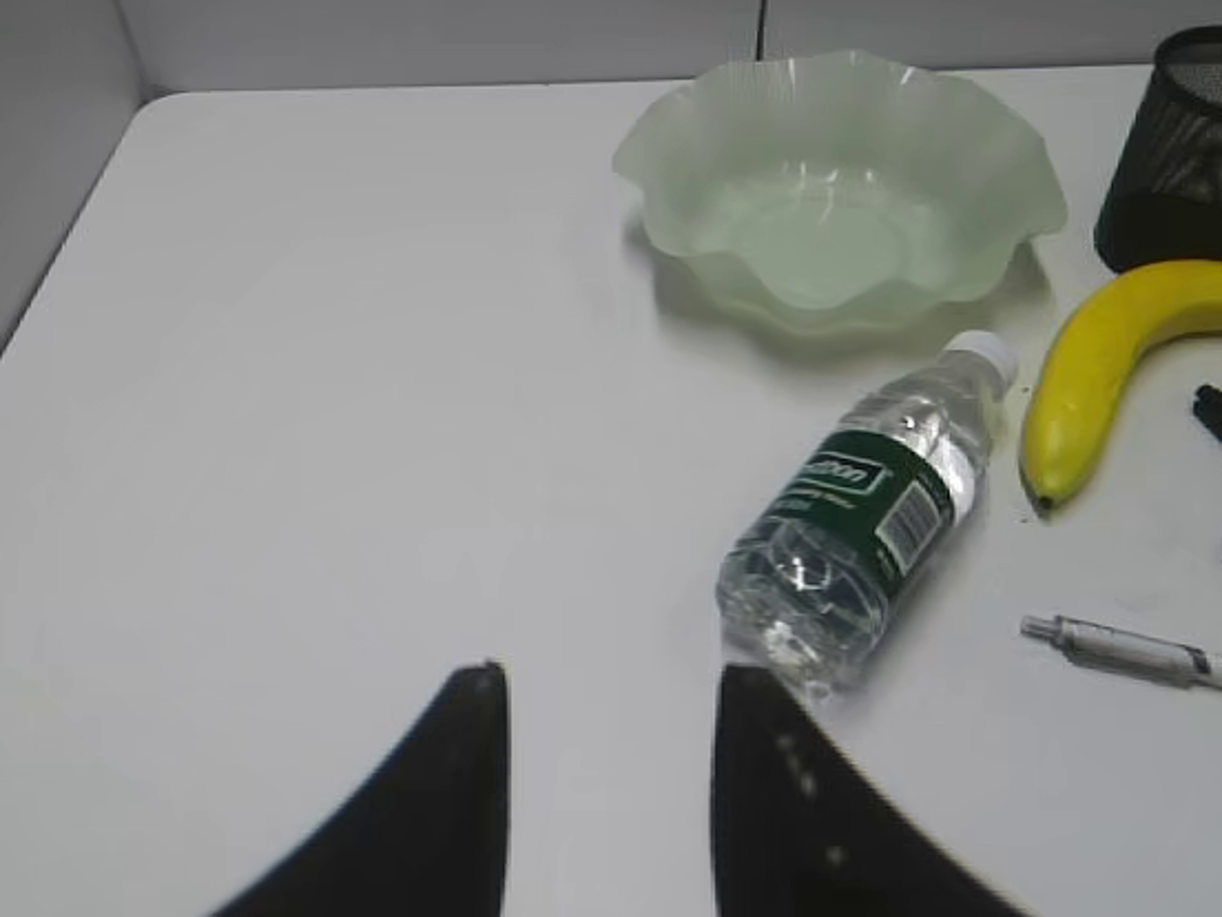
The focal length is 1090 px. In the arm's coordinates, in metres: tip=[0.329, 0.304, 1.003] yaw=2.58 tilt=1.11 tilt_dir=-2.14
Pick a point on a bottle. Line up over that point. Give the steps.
Bottle: at (813, 579)
Going straight down, the gripper lands: below the image
Offset right in the image ~ 0.075 m
Offset up in the image ~ 0.163 m
Image right, in the arm's axes = (cos(yaw), sin(yaw)) = (cos(2.58), sin(2.58)) = (-0.846, 0.533)
Image up, in the arm's axes = (-sin(yaw), cos(yaw)) = (-0.533, -0.846)
Move = offset right * image right + offset up * image up = 0.075 * (-0.846, 0.533) + 0.163 * (-0.533, -0.846) = (-0.150, -0.098) m
Target = tip + move = (0.329, 0.304) + (-0.150, -0.098) = (0.179, 0.206) m
Length of the move = sqrt((-0.150)**2 + (-0.098)**2) = 0.179 m
Lined up before the move (within 0.02 m)? 0.179 >= 0.02, so no
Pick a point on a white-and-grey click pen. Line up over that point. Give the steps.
White-and-grey click pen: at (1088, 645)
Going straight down, the gripper lands: below the image
Offset right in the image ~ 0.182 m
Offset up in the image ~ 0.164 m
Image right, in the arm's axes = (cos(yaw), sin(yaw)) = (cos(2.58), sin(2.58)) = (-0.846, 0.533)
Image up, in the arm's axes = (-sin(yaw), cos(yaw)) = (-0.533, -0.846)
Move = offset right * image right + offset up * image up = 0.182 * (-0.846, 0.533) + 0.164 * (-0.533, -0.846) = (-0.241, -0.042) m
Target = tip + move = (0.329, 0.304) + (-0.241, -0.042) = (0.088, 0.262) m
Length of the move = sqrt((-0.241)**2 + (-0.042)**2) = 0.245 m
Lined up before the move (within 0.02 m)? 0.245 >= 0.02, so no
